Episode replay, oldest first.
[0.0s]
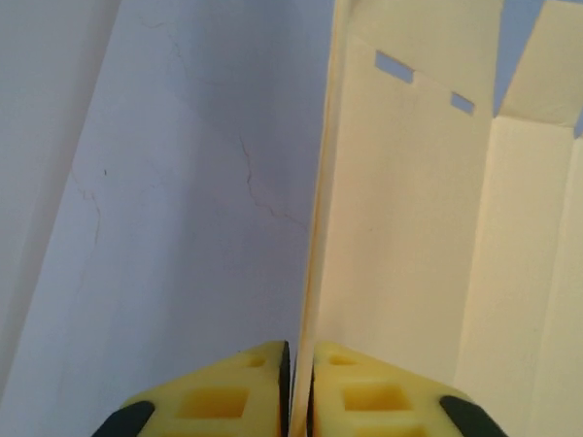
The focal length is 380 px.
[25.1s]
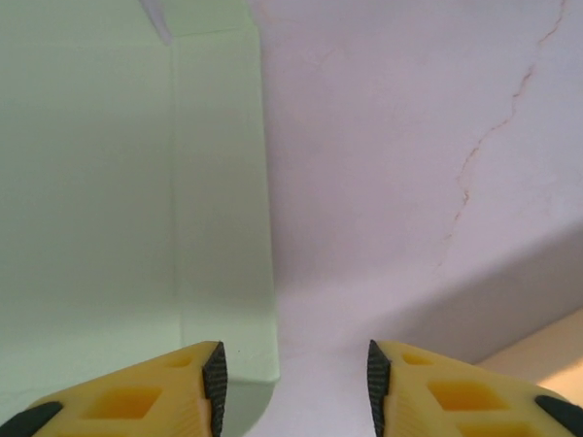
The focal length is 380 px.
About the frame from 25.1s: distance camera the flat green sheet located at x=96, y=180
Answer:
15.8 centimeters
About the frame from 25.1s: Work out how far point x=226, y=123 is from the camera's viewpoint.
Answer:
16.3 centimeters
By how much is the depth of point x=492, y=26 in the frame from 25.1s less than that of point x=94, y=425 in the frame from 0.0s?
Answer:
13.9 centimeters
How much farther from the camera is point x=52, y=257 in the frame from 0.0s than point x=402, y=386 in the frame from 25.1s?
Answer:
32.1 centimeters
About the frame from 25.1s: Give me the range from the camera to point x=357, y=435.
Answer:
15.3 centimeters
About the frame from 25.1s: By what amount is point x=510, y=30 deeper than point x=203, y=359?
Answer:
9.2 centimeters
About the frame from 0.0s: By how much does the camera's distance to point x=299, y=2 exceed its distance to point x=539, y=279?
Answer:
24.6 centimeters
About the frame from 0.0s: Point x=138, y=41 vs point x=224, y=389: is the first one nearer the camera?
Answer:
no
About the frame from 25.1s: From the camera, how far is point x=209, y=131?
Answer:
16.2 centimeters
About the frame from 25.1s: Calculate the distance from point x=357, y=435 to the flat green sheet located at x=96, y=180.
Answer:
15.0 centimeters
